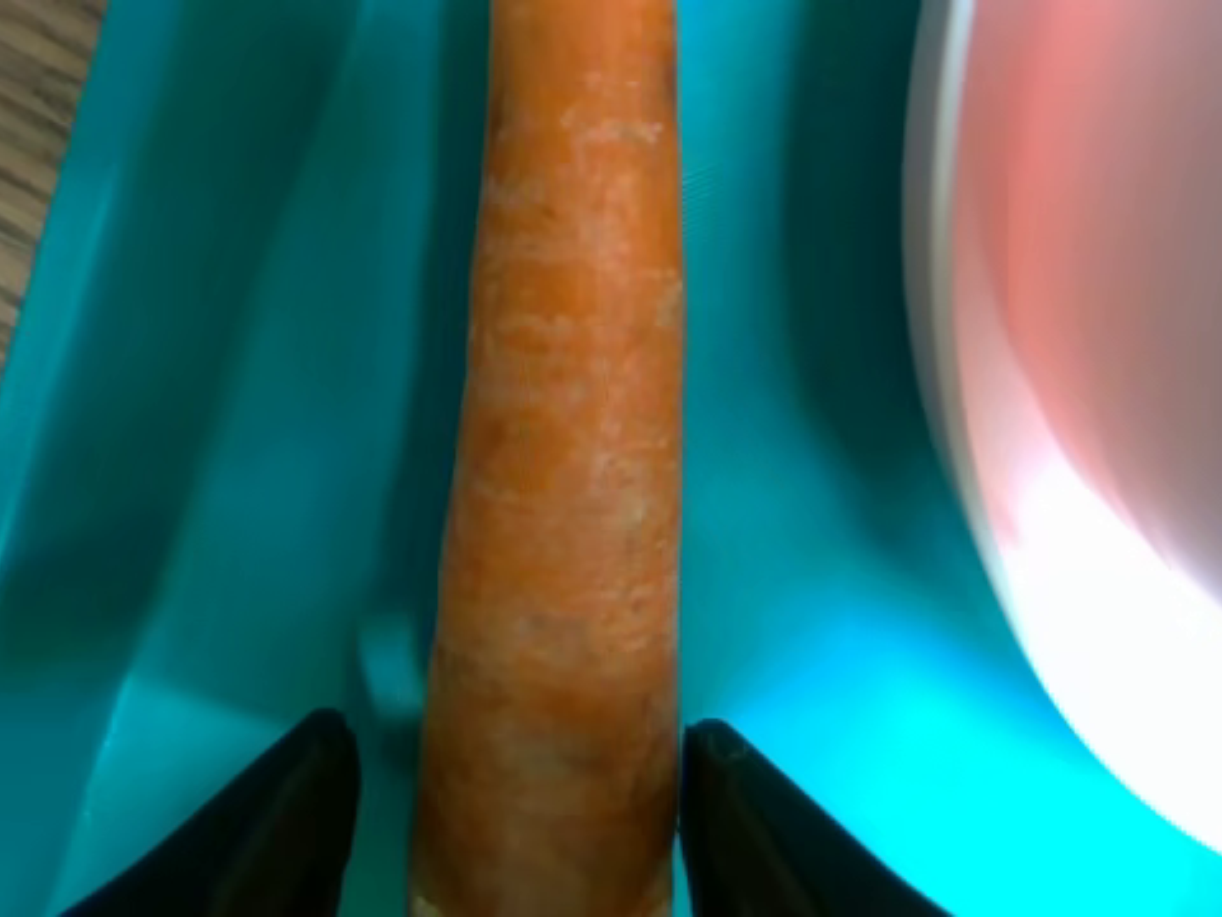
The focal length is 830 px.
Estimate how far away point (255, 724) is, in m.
0.101
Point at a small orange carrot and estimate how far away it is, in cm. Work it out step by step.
Pixel: (551, 714)
Edge pixels: (460, 453), (678, 466)
Span in pixels = √((678 - 460)² + (466 - 453)²) = 218 px
Real span ≈ 2.1 cm
Distance from the camera = focal length × real span / span in pixels = 830 × 2.1 / 218 = 8.0 cm
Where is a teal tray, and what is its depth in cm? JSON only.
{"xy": [204, 510], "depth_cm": 9.2}
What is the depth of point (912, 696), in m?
0.108
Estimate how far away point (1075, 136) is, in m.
0.080
